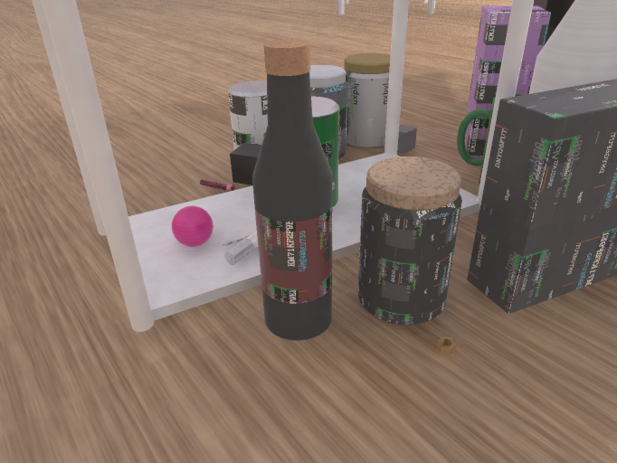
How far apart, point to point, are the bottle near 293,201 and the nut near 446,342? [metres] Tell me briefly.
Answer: That's roughly 0.177 metres.
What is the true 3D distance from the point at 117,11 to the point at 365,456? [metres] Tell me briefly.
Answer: 2.628 metres
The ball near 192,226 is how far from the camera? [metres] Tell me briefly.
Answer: I'd say 0.491 metres.
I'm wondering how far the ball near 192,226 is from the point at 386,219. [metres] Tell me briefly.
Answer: Close to 0.212 metres.
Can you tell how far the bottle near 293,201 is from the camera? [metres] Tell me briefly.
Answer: Estimated at 0.343 metres.
